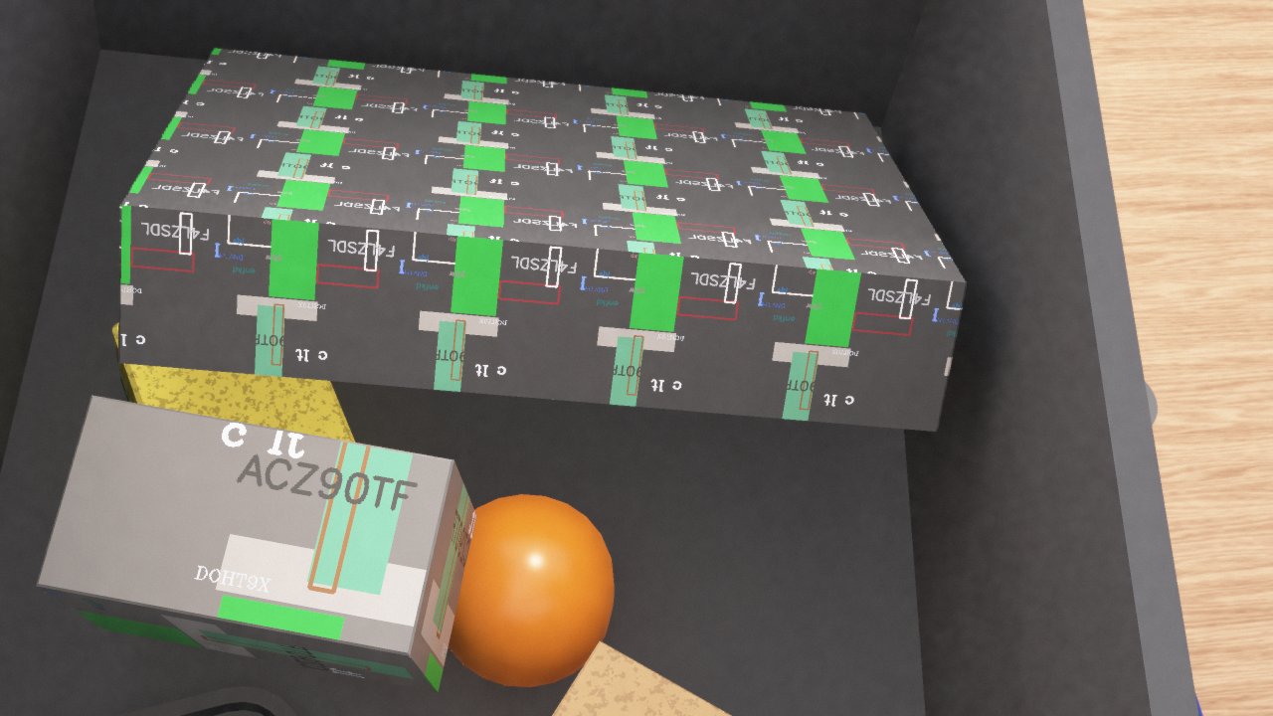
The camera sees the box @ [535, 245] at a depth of 25.6 inches.
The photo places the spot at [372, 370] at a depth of 26.2 inches.
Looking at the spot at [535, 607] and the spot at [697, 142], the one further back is the spot at [697, 142].
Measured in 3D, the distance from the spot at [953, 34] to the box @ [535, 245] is 9.6 inches.
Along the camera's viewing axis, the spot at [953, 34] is 31.4 inches out.
